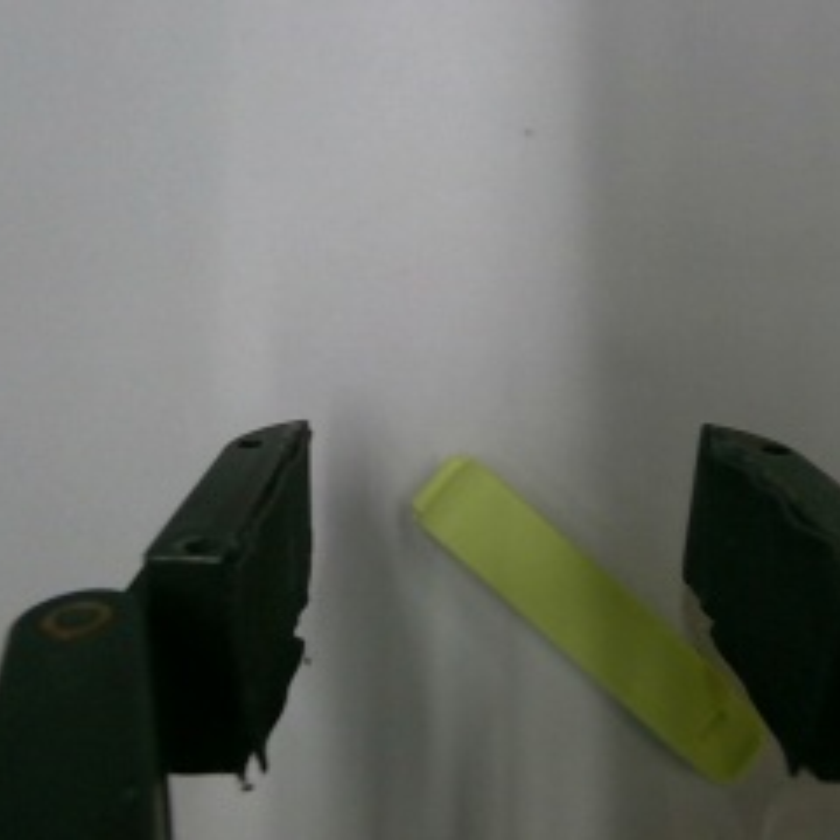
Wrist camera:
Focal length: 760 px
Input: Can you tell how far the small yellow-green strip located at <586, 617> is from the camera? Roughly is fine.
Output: 5 in.
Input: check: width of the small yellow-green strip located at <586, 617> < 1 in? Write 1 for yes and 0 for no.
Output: 1
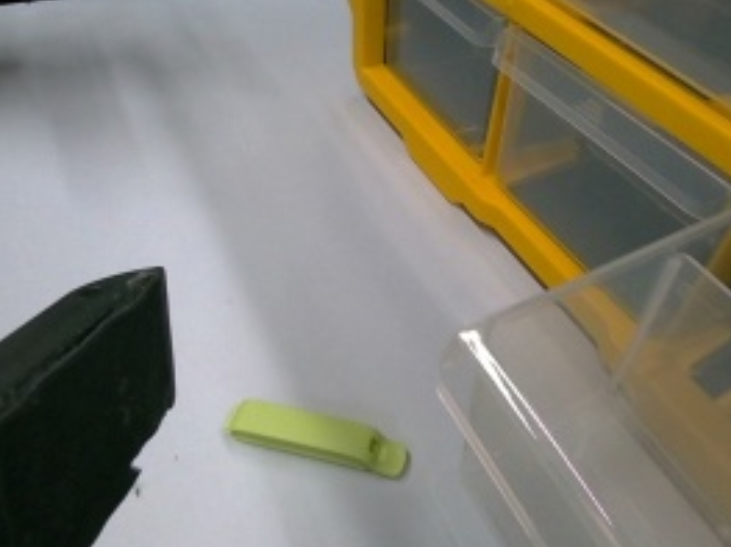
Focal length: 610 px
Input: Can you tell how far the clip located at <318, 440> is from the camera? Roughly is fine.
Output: 9 in.
